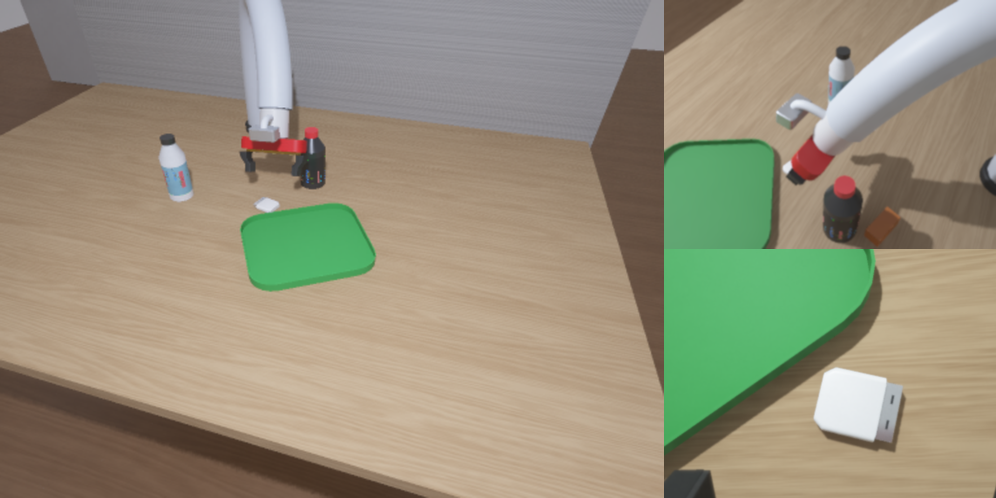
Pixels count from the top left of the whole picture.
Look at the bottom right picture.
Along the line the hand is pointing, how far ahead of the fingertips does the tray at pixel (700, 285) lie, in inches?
Roughly 4.6 in.
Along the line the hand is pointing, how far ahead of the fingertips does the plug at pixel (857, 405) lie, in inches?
Roughly 2.5 in.
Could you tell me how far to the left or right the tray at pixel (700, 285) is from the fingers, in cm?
About 9.2 cm left, I think.
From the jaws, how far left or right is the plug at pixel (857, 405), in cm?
Around 1.0 cm right.
